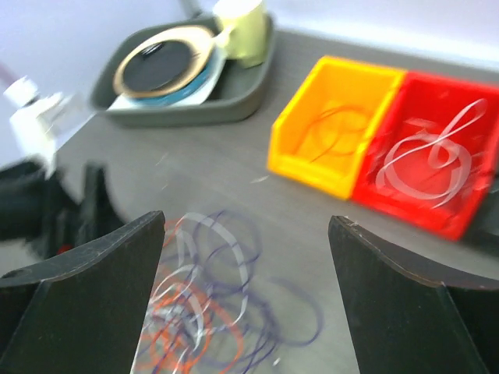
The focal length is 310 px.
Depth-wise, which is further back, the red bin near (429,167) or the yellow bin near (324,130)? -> the yellow bin
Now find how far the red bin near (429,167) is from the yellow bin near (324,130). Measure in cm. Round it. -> around 15 centimeters
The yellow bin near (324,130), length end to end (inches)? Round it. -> around 7 inches
